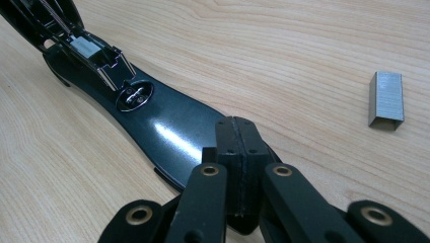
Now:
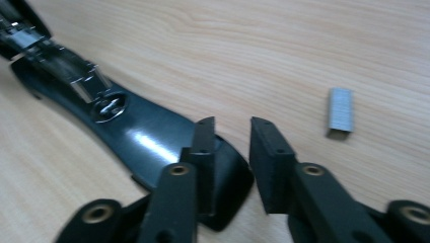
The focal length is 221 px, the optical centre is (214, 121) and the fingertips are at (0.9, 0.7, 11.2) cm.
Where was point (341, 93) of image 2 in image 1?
[387, 77]
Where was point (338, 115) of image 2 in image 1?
[384, 102]
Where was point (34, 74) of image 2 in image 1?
[64, 61]
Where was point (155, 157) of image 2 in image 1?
[180, 150]
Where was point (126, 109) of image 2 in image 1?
[150, 98]
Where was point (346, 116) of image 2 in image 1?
[394, 104]
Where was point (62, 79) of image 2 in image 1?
[89, 65]
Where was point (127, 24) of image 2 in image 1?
[150, 12]
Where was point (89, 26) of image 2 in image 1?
[113, 15]
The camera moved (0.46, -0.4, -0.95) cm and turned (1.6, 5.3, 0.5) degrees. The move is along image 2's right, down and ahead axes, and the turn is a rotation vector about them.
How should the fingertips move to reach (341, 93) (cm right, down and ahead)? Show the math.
Same point in image 1: (387, 77)
Lens distortion: small, but the parallax is too slight for a reliable depth
Estimated depth ≈ 14.5 cm
Right of the camera = (x − centre x) × depth / focal length = (341 − 214) × 14.5 / 221 = 8.3 cm
Down from the camera = (y − centre y) × depth / focal length = (93 − 121) × 14.5 / 221 = -1.8 cm
From the fingertips = (right, down, depth) − fingertips = (8.3, -1.8, 14.5) − (0.9, 0.7, 11.2) = (7.4, -2.5, 3.3) cm
Between the fingers? no
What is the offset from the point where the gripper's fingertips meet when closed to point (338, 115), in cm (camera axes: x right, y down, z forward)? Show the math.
Same point in image 1: (384, 102)
Lens distortion: small, but the parallax is too slight for a reliable depth
Estimated depth ≈ 13.6 cm
Right of the camera = (x − centre x) × depth / focal length = (338 − 214) × 13.6 / 221 = 7.6 cm
Down from the camera = (y − centre y) × depth / focal length = (115 − 121) × 13.6 / 221 = -0.4 cm
From the fingertips = (right, down, depth) − fingertips = (7.6, -0.4, 13.6) − (0.9, 0.7, 11.2) = (6.7, -1.1, 2.4) cm
Between the fingers? no
